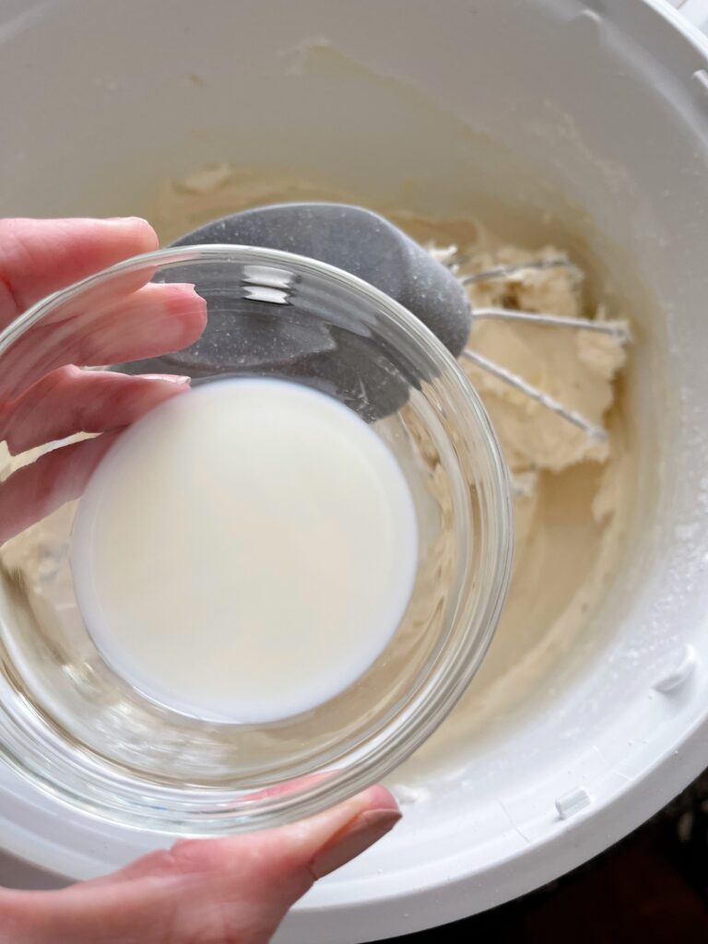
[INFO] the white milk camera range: 20.4 cm
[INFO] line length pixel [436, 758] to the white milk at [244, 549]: 6.7 cm
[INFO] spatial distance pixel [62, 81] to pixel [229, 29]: 3.4 cm
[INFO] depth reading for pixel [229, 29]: 24.3 cm
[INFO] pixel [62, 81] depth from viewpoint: 24.3 cm
